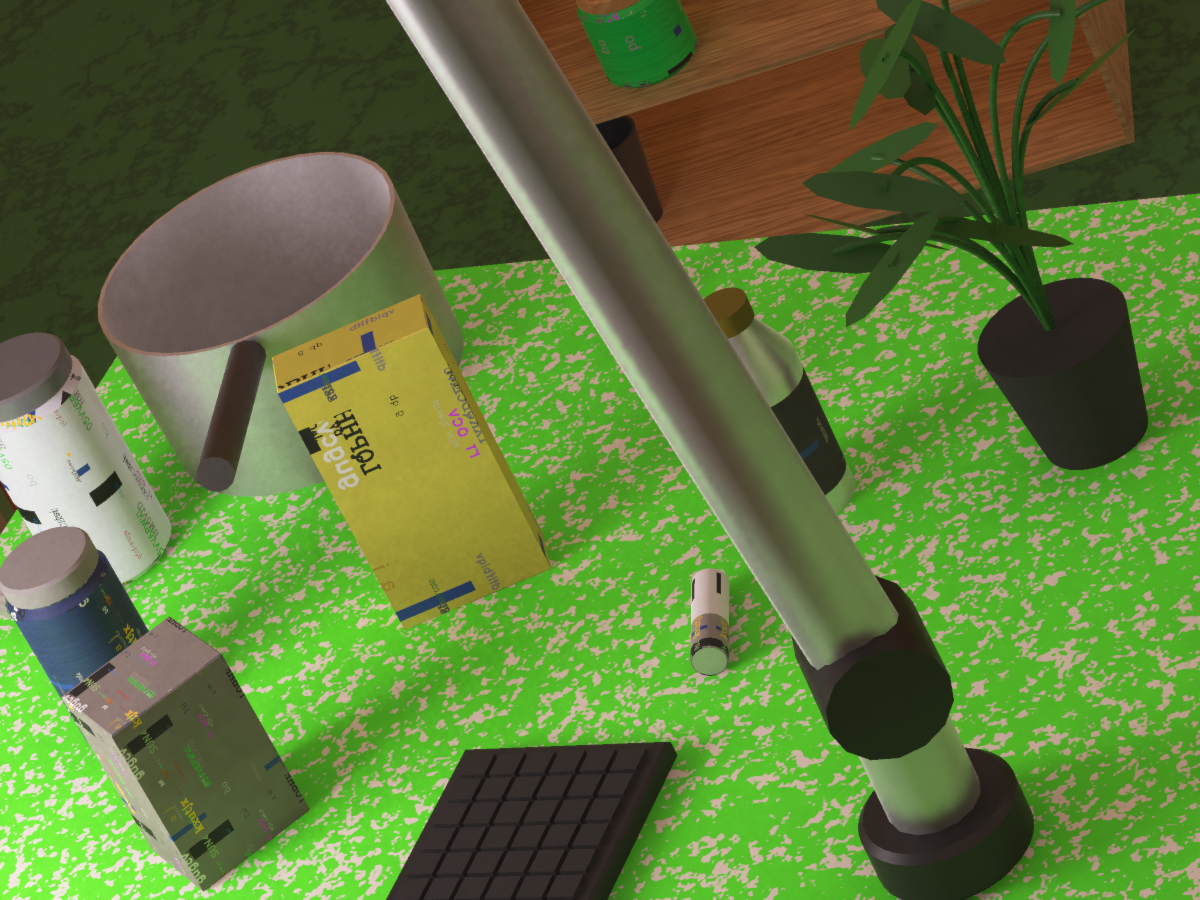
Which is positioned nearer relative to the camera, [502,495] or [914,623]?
[914,623]

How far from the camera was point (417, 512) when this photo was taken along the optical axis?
8.805 ft

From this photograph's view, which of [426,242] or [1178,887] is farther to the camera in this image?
[426,242]

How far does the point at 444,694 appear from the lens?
2.66 meters

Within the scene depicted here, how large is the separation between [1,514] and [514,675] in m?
1.45

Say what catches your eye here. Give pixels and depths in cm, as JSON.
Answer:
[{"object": "jar", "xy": [73, 457], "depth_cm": 282.3}]

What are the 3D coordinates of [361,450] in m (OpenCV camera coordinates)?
(-0.134, 0.000, 2.657)

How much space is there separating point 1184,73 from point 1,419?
1.63 meters

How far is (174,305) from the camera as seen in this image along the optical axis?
2994mm

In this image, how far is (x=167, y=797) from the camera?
2.57 m

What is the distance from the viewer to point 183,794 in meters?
2.58

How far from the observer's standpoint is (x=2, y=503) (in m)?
4.03

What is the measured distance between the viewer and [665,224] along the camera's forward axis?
4.28m

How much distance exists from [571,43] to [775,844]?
1877 mm

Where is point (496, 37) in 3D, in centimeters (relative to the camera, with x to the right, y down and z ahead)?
(-4.5, -18.1, 207.7)

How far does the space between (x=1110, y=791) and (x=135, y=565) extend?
0.74 m

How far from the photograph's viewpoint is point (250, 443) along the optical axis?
287.1 cm

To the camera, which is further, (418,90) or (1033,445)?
(418,90)
